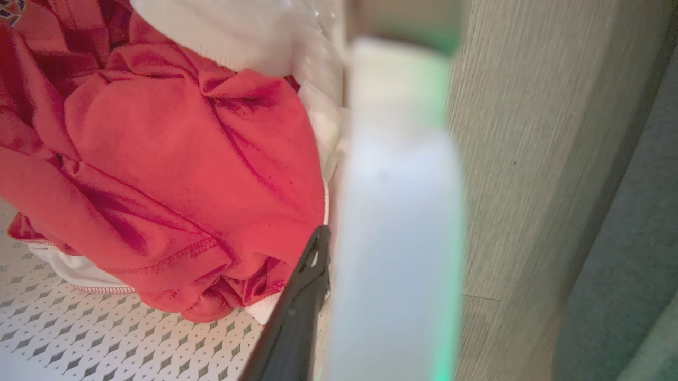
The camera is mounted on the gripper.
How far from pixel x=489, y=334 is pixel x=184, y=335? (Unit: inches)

around 15.3 inches

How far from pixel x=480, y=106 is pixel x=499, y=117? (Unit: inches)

around 1.0 inches

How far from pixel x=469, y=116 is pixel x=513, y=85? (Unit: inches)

around 2.2 inches

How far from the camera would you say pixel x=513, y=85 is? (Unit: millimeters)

around 292 millimeters

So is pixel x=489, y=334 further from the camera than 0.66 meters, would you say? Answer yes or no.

no

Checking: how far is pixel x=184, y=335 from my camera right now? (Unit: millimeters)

around 203 millimeters

